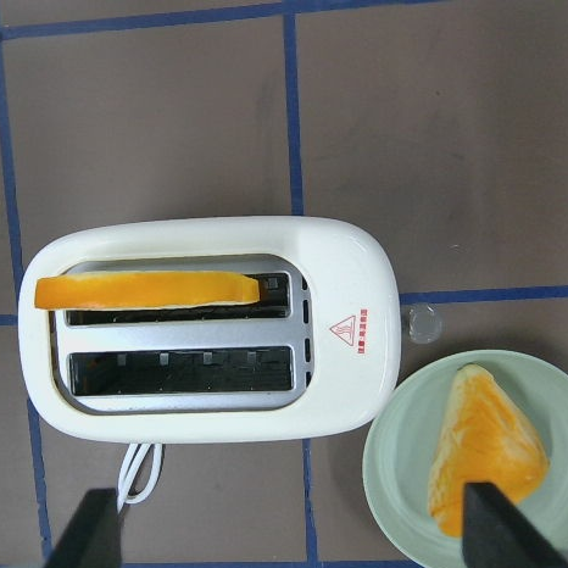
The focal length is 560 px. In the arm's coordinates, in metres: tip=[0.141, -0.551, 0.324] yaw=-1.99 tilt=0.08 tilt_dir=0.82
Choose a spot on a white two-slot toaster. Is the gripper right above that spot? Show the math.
White two-slot toaster: pixel (340, 379)
Going straight down, the gripper lands at: (288, 374)
Gap right in the picture ~ 0.029 m
Gap up in the picture ~ -0.001 m
Picture right, in the arm's axes = (cos(yaw), sin(yaw)) = (cos(-1.99), sin(-1.99)) = (-0.407, -0.913)
Picture up, in the arm's axes = (-sin(yaw), cos(yaw)) = (0.913, -0.407)
Move = gap right * picture right + gap up * picture up = 0.029 * (-0.407, -0.913) + (-0.001) * (0.913, -0.407) = (-0.013, -0.026) m
Target = tip + move = (0.141, -0.551) + (-0.013, -0.026) = (0.128, -0.577) m
Length of the move = sqrt((-0.013)**2 + (-0.026)**2) = 0.029 m
Lined up (within 0.02 m)? 0.029 >= 0.02, so no
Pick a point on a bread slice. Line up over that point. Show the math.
Bread slice: pixel (145, 291)
Going straight down, the gripper lands at: (288, 374)
Gap right in the picture ~ -0.054 m
Gap up in the picture ~ 0.056 m
Picture right, in the arm's axes = (cos(yaw), sin(yaw)) = (cos(-1.99), sin(-1.99)) = (-0.407, -0.913)
Picture up, in the arm's axes = (-sin(yaw), cos(yaw)) = (0.913, -0.407)
Move = gap right * picture right + gap up * picture up = -0.054 * (-0.407, -0.913) + 0.056 * (0.913, -0.407) = (0.073, 0.027) m
Target = tip + move = (0.141, -0.551) + (0.073, 0.027) = (0.214, -0.524) m
Length of the move = sqrt(0.073**2 + 0.027**2) = 0.078 m
Lined up before moving (within 0.02 m)? 0.078 >= 0.02, so no
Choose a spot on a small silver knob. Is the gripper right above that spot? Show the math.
Small silver knob: pixel (419, 324)
Going straight down, the gripper lands at: (288, 374)
Gap right in the picture ~ 0.078 m
Gap up in the picture ~ 0.026 m
Picture right, in the arm's axes = (cos(yaw), sin(yaw)) = (cos(-1.99), sin(-1.99)) = (-0.407, -0.913)
Picture up, in the arm's axes = (-sin(yaw), cos(yaw)) = (0.913, -0.407)
Move = gap right * picture right + gap up * picture up = 0.078 * (-0.407, -0.913) + 0.026 * (0.913, -0.407) = (-0.008, -0.082) m
Target = tip + move = (0.141, -0.551) + (-0.008, -0.082) = (0.133, -0.633) m
Length of the move = sqrt((-0.008)**2 + (-0.082)**2) = 0.082 m
Lined up (within 0.02 m)? 0.082 >= 0.02, so no
